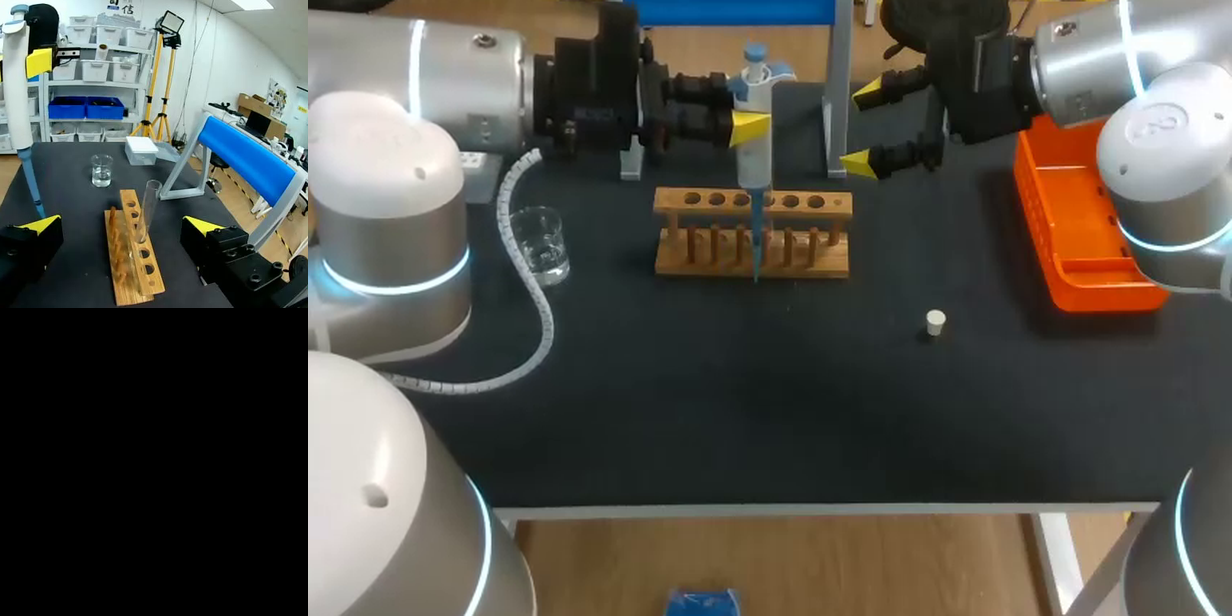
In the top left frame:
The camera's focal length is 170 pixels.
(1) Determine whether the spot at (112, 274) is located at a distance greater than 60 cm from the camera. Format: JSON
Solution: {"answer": false}
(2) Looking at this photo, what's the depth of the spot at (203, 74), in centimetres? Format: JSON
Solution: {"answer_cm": 256.2}
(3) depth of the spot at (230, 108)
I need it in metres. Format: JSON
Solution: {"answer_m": 3.083}
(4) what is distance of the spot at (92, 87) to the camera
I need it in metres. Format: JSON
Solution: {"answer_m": 2.102}
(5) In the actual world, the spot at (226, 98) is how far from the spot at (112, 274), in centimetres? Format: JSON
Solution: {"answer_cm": 333.3}
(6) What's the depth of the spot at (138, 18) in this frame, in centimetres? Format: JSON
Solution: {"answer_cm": 179.7}
